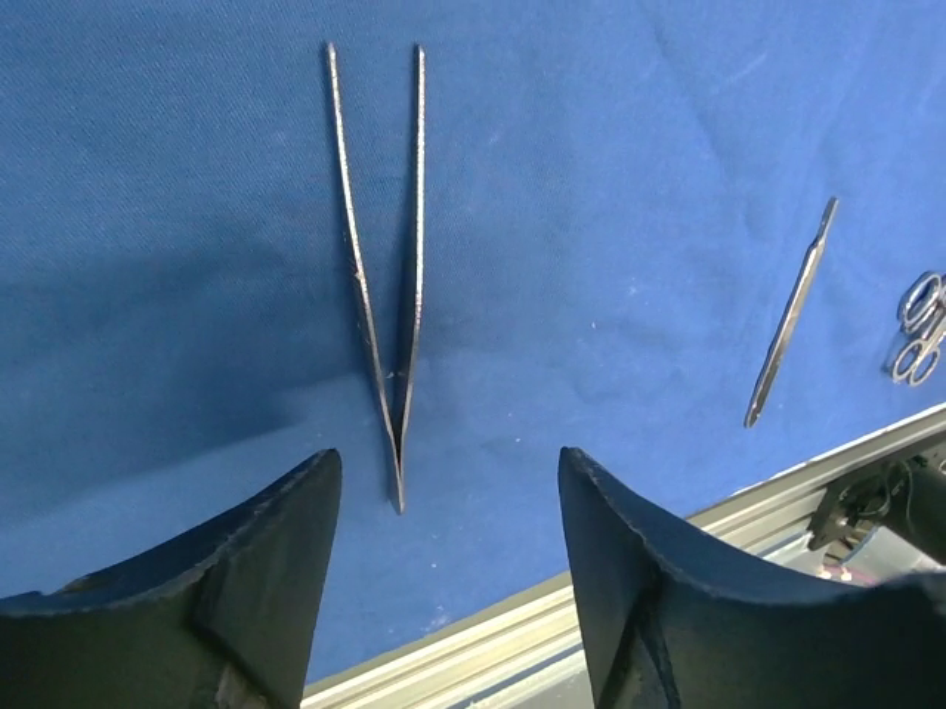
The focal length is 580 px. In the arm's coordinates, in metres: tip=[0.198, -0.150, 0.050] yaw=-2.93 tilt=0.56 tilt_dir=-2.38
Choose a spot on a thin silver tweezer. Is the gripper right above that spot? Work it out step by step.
Thin silver tweezer: at (395, 412)
Going straight down, the gripper lands at: (403, 390)
Error right in the image ≈ -0.003 m
Error up in the image ≈ -0.009 m
Image right, in the arm's axes = (cos(yaw), sin(yaw)) = (cos(-2.93), sin(-2.93)) = (-0.978, -0.210)
Image up, in the arm's axes = (-sin(yaw), cos(yaw)) = (0.210, -0.978)
Move = error right × image right + error up × image up = -0.003 × (-0.978, -0.210) + (-0.009) × (0.210, -0.978) = (0.001, 0.009) m
New position = tip + move = (0.198, -0.150) + (0.001, 0.009) = (0.199, -0.141) m
Length of the move = √(0.001² + 0.009²) = 0.009 m
Lined up (within 0.02 m)? 0.009 < 0.02, so yes
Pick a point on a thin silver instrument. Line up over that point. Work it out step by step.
Thin silver instrument: at (813, 257)
Going straight down, the gripper lands at: (403, 390)
Error right in the image ≈ 0.196 m
Error up in the image ≈ 0.006 m
Image right, in the arm's axes = (cos(yaw), sin(yaw)) = (cos(-2.93), sin(-2.93)) = (-0.978, -0.210)
Image up, in the arm's axes = (-sin(yaw), cos(yaw)) = (0.210, -0.978)
Move = error right × image right + error up × image up = 0.196 × (-0.978, -0.210) + 0.006 × (0.210, -0.978) = (-0.190, -0.047) m
New position = tip + move = (0.198, -0.150) + (-0.190, -0.047) = (0.008, -0.197) m
Length of the move = √((-0.190)² + (-0.047)²) = 0.196 m
Lined up before the move (within 0.02 m)? 0.196 ≥ 0.02, so no
